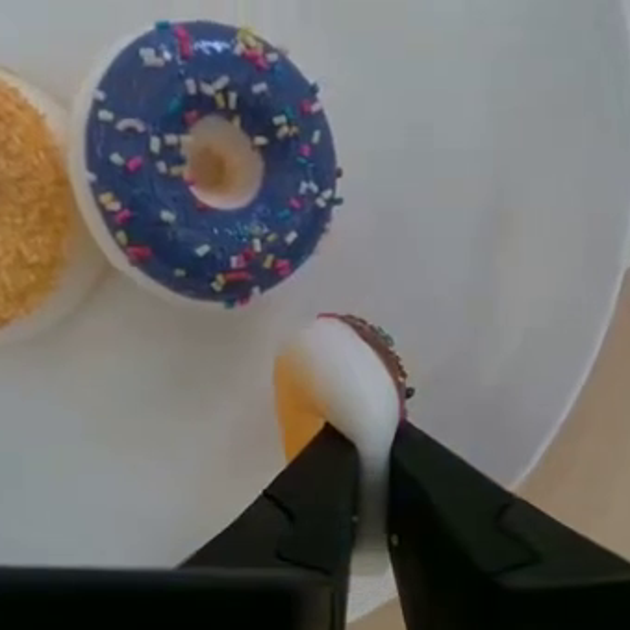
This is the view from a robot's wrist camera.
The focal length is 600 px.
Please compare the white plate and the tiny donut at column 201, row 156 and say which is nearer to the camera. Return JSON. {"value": "tiny donut"}
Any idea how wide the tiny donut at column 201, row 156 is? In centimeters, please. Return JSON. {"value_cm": 4.5}
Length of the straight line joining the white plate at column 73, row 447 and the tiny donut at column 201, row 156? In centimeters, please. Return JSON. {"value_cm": 6.8}
